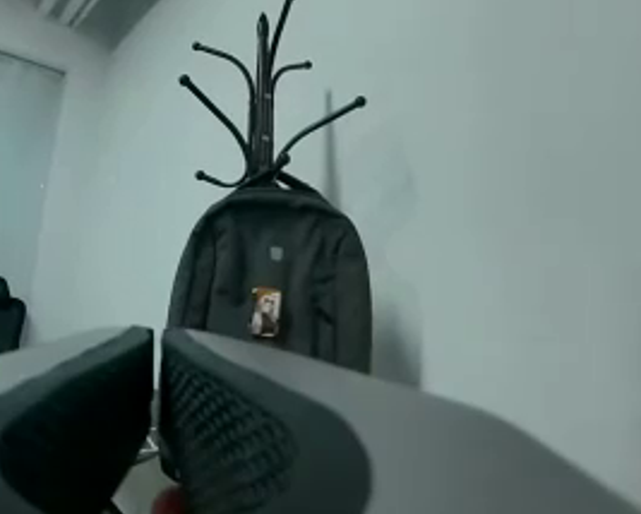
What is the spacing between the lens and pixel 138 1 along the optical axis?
1729 mm

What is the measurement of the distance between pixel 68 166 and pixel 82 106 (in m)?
0.427

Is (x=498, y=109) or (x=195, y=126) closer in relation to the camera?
(x=498, y=109)

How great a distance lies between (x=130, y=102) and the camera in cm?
160.4

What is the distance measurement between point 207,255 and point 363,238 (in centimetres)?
39.9

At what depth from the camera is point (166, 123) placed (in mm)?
1365

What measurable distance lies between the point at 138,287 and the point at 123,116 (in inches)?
38.49

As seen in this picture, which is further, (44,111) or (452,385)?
(44,111)

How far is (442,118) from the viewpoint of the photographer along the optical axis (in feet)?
2.494

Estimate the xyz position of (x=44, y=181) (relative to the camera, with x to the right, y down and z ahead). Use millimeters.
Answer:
(-1535, -363, 1627)

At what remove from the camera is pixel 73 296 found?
178.1cm

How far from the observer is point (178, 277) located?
0.546 meters

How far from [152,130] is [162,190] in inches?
13.24

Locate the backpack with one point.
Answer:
(277, 284)

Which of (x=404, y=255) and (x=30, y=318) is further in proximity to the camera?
(x=30, y=318)

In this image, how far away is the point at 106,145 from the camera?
173.5 centimetres

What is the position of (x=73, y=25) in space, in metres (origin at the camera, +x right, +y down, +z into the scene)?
(-1.533, -1.502, 1.654)

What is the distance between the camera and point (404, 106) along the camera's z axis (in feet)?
2.651
